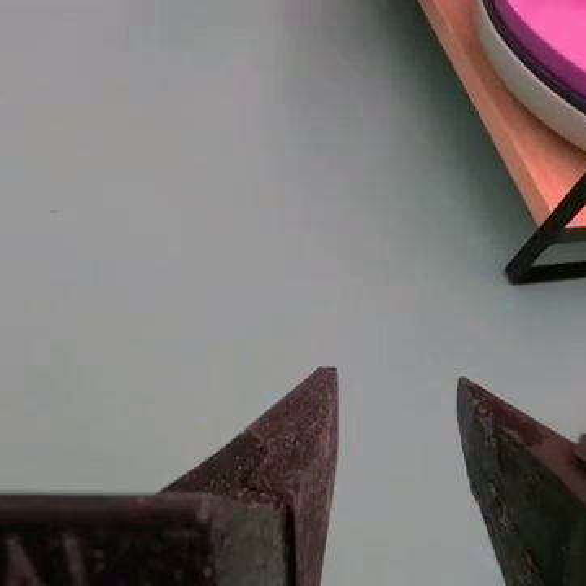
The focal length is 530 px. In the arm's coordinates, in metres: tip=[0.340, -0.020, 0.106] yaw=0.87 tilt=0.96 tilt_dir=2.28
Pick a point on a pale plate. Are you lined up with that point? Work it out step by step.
Pale plate: at (581, 121)
Where the gripper would land if lowered vertically: (302, 502)
Gap right in the image ≈ 0.118 m
Gap up in the image ≈ 0.166 m
Image right, in the arm's axes = (cos(yaw), sin(yaw)) = (cos(0.87), sin(0.87)) = (0.645, 0.764)
Image up, in the arm's axes = (-sin(yaw), cos(yaw)) = (-0.764, 0.645)
Move = gap right · image right + gap up · image up = 0.118 · (0.645, 0.764) + 0.166 · (-0.764, 0.645) = (-0.051, 0.197) m
Goal = tip + move = (0.340, -0.020) + (-0.051, 0.197) = (0.289, 0.177) m
Distance to move = √((-0.051)² + 0.197²) = 0.203 m
Lined up (within 0.02 m)? 0.203 ≥ 0.02, so no
